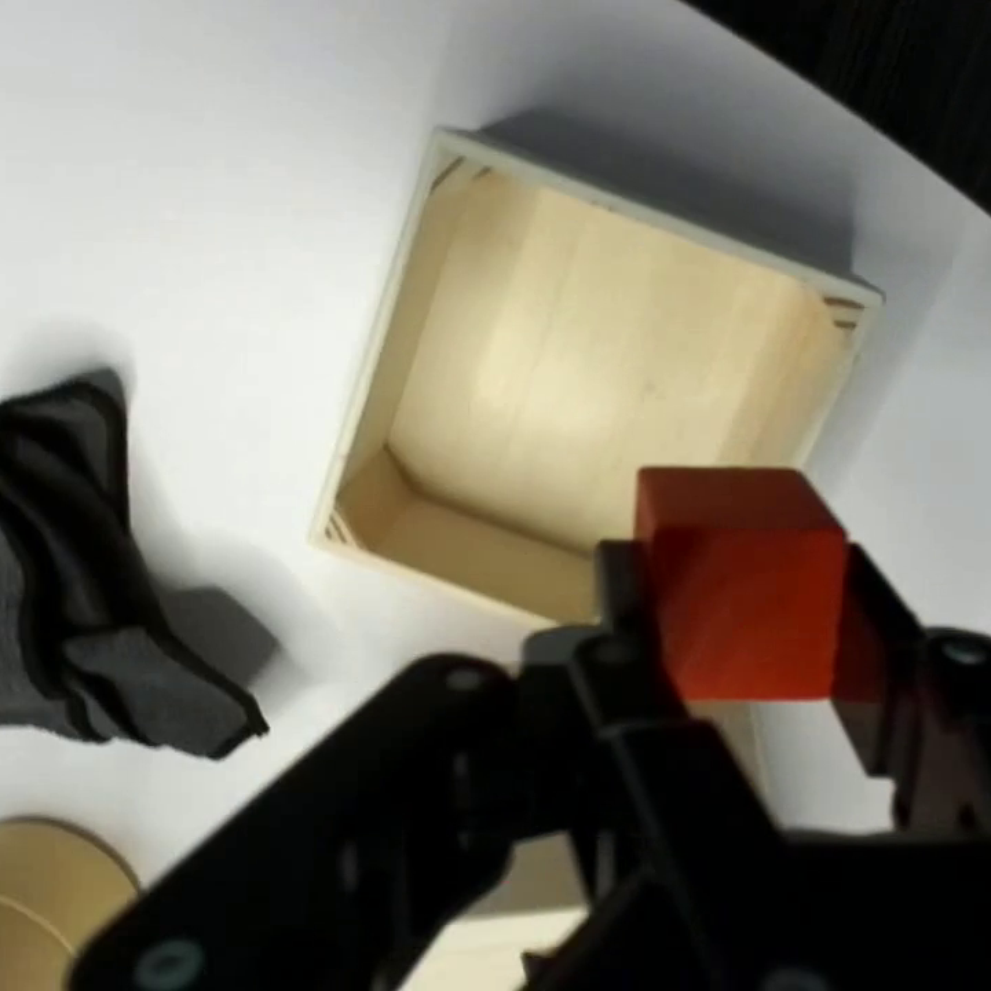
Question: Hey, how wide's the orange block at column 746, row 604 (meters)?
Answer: 0.032 meters

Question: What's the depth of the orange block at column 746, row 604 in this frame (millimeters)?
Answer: 156 millimeters

